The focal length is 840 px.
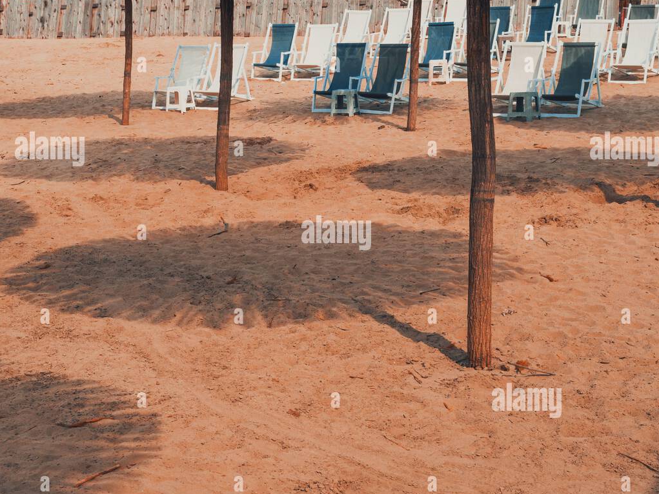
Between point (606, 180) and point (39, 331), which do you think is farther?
point (606, 180)

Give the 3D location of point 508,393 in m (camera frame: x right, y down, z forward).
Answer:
(1.08, 0.88, 5.03)

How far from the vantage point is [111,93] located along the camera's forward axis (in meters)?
15.6

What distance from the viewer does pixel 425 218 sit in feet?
27.9

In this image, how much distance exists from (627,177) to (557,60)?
466cm

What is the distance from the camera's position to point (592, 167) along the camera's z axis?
32.3 ft

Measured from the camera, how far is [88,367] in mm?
5389

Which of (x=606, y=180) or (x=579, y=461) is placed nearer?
(x=579, y=461)

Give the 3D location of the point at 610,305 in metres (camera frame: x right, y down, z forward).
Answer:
(2.11, 0.44, 6.25)

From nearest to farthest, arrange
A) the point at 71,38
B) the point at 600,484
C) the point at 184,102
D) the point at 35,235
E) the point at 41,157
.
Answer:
the point at 600,484
the point at 35,235
the point at 41,157
the point at 184,102
the point at 71,38

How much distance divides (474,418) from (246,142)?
7.88 m

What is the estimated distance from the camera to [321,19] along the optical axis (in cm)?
2212

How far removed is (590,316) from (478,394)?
4.88 feet

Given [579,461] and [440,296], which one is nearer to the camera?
[579,461]

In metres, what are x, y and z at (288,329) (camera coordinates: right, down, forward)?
(-0.30, 0.59, 5.98)

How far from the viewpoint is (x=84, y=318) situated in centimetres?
627

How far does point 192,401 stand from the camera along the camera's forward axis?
4943mm

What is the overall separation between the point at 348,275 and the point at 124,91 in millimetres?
7336

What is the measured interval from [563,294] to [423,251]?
4.72 feet

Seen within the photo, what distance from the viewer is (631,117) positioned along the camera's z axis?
1219cm

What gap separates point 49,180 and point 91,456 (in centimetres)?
686

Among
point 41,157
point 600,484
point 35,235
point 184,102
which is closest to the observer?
point 600,484

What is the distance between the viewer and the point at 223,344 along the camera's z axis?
19.0 ft
